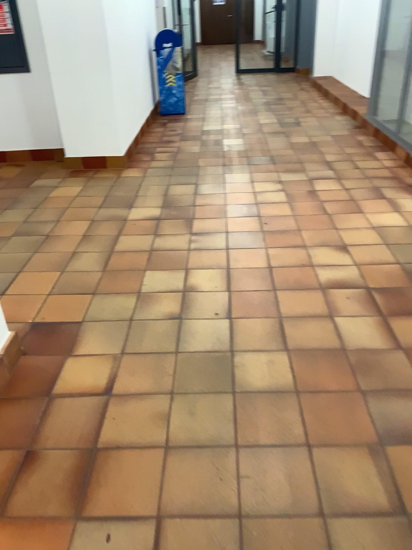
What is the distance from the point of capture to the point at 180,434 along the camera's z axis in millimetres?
1647

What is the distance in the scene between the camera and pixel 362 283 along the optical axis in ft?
8.11

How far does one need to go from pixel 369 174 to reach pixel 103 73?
2521 millimetres

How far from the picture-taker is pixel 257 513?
1376mm

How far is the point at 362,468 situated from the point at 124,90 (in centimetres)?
382

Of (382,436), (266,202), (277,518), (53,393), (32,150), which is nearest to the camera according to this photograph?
(277,518)

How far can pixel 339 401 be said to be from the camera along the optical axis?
175 cm

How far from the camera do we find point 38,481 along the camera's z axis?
1509mm

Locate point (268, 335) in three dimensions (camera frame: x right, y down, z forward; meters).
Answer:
(0.29, 0.31, 2.13)

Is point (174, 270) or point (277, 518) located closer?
point (277, 518)

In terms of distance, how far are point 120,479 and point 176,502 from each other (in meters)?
0.21

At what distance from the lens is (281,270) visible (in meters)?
2.63

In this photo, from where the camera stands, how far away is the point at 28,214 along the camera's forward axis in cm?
352

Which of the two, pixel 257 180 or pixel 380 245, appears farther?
pixel 257 180

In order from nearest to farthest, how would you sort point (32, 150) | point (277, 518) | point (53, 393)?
point (277, 518)
point (53, 393)
point (32, 150)

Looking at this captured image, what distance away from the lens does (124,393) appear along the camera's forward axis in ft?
6.03

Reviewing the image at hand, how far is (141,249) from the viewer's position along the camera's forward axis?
9.67ft

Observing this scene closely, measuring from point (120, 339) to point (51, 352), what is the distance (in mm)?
309

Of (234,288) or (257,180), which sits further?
(257,180)

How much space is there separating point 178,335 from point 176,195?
1.84 meters

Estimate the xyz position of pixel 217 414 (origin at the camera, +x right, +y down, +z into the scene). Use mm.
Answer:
(44, 546, 1718)

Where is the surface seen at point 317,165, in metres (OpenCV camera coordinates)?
(1.06, -0.97, 4.31)

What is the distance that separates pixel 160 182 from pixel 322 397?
8.90ft
